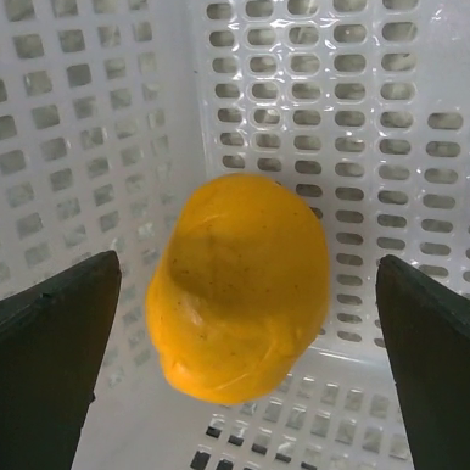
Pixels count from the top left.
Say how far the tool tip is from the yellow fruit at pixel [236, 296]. 0.4 inches
